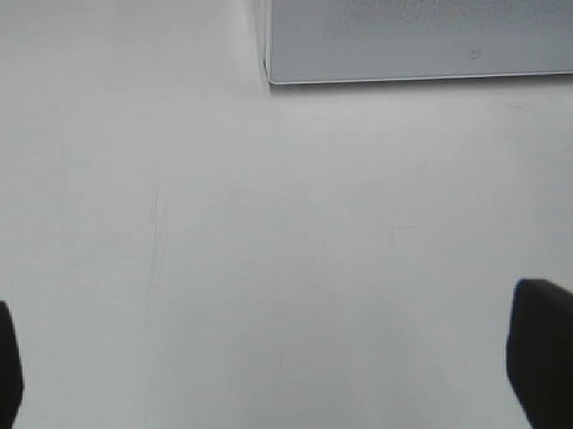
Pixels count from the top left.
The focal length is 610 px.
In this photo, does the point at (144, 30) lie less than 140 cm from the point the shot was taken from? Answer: yes
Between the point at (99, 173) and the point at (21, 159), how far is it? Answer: approximately 6.6 cm
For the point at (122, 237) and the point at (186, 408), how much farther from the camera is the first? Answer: approximately 7.3 cm
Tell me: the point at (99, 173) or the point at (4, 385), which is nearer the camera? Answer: the point at (4, 385)
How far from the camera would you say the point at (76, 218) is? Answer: approximately 44.9 cm
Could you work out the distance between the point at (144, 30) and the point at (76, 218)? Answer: approximately 23.1 cm
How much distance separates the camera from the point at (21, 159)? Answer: approximately 48.3 cm
